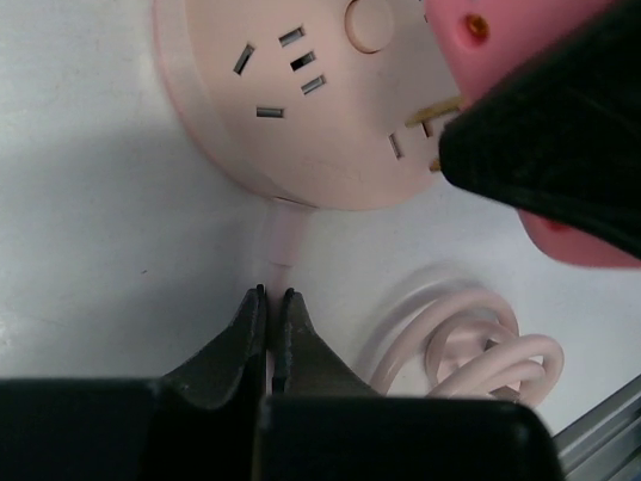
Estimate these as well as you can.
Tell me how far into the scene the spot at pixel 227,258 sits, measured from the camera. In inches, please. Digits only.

5.7

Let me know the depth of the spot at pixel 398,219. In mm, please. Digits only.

177

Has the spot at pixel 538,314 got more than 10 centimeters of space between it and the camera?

yes

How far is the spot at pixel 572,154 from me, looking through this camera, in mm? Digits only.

72

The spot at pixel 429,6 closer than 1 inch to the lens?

no

